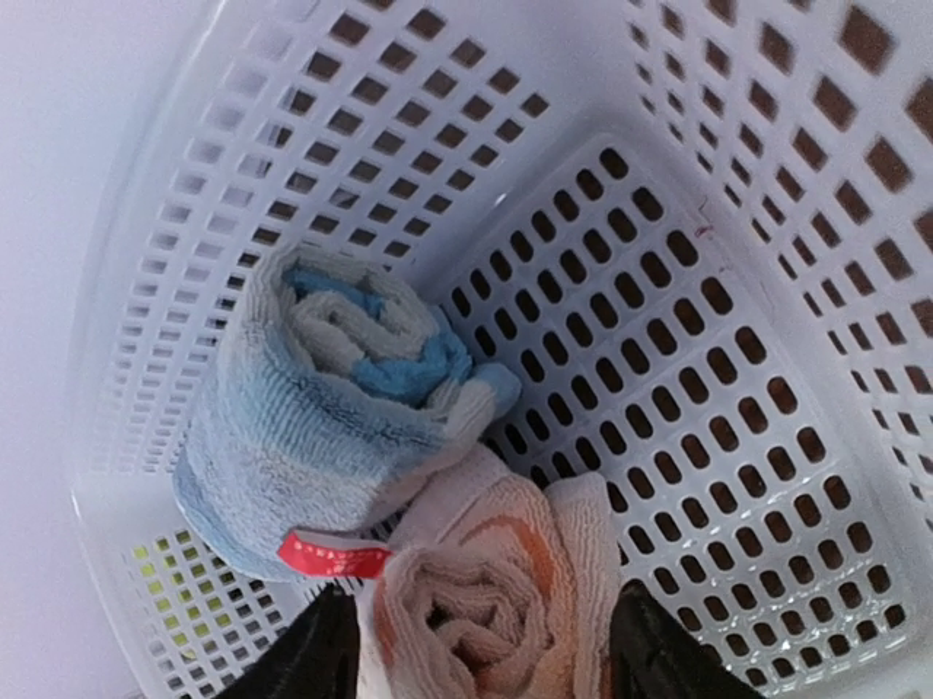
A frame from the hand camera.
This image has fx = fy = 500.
Should the TCP slide left or right to align with the towel at pixel <344, 393>?
(A) right
(B) left
(B)
What's the remaining forward stroke to the small red tag at pixel <312, 554>?
(A) 18 millimetres
(B) 175 millimetres
(C) 38 millimetres
(D) 81 millimetres
(C)
How far apart are the fingertips and the white slotted basket at pixel <659, 204>?
(A) 24 millimetres
(B) 112 millimetres
(C) 51 millimetres
(D) 11 millimetres
(B)
What forward advance puts the fingertips level with the towel at pixel <344, 393>?
(A) 10 millimetres
(B) 18 millimetres
(C) 6 millimetres
(D) 34 millimetres
(D)
If I wanted my jaws lined up with the small red tag at pixel <312, 554>, how far would I slide sideways?
(A) 51 millimetres right
(B) 51 millimetres left
(B)
